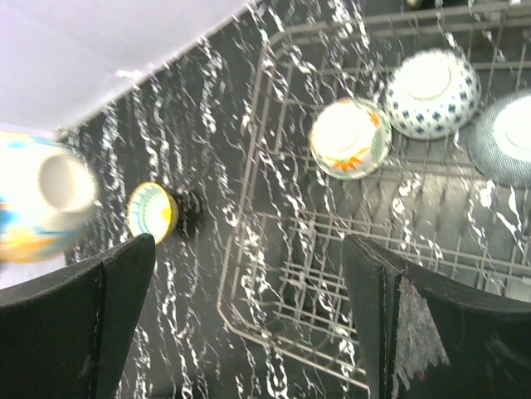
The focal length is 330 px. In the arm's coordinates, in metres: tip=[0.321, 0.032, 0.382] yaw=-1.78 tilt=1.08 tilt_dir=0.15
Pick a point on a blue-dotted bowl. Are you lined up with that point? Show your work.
Blue-dotted bowl: pixel (434, 91)
Spot straight below the gripper: (395, 235)
Error right in the image ≈ 0.062 m
Error up in the image ≈ 0.171 m
Image right, in the arm's axes = (cos(yaw), sin(yaw)) = (cos(-1.78), sin(-1.78)) = (-0.208, -0.978)
Image up, in the arm's axes = (-sin(yaw), cos(yaw)) = (0.978, -0.208)
Move = error right * image right + error up * image up = 0.062 * (-0.208, -0.978) + 0.171 * (0.978, -0.208) = (0.154, -0.096) m
Goal = tip + move = (0.321, 0.032) + (0.154, -0.096) = (0.475, -0.064) m
Distance to move = sqrt(0.154^2 + (-0.096)^2) = 0.181 m
Lined up (within 0.02 m)? 0.181 >= 0.02, so no
